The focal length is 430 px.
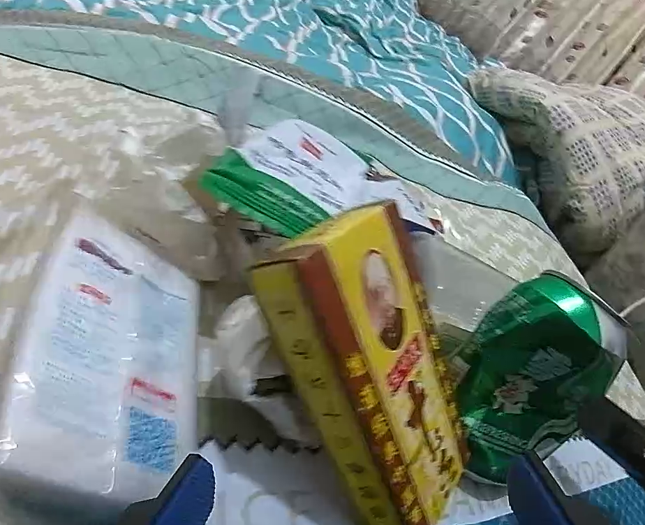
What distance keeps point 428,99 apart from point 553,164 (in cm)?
24.3

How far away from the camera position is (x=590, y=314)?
0.509 feet

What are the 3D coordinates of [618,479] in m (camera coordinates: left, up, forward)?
(-0.239, -0.164, 0.251)

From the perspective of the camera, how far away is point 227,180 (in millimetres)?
158

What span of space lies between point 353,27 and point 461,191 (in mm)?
676

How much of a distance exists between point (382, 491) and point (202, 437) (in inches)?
2.78

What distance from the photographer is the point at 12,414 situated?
0.092 m

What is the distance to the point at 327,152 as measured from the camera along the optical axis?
0.207 m

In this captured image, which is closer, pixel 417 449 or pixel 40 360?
pixel 40 360

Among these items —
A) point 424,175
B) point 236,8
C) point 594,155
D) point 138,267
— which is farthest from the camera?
point 236,8

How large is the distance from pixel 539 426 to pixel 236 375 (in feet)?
0.496

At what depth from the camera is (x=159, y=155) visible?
161 millimetres

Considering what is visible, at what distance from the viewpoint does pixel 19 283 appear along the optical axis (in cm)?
15.6

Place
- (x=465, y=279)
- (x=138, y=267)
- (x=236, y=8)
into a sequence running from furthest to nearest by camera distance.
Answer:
(x=236, y=8) → (x=465, y=279) → (x=138, y=267)

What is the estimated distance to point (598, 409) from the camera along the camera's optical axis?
0.512 ft

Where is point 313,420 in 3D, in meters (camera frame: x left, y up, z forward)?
(0.003, -0.049, 0.128)

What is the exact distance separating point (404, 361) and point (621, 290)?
2.132 feet

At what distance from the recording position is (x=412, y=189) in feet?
1.402

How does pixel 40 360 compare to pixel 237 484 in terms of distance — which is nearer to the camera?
pixel 40 360

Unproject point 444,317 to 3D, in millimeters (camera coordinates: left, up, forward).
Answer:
(-54, -23, 184)

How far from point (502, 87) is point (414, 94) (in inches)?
8.68

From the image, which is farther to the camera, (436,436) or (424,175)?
(424,175)

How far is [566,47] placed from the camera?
120.7 cm
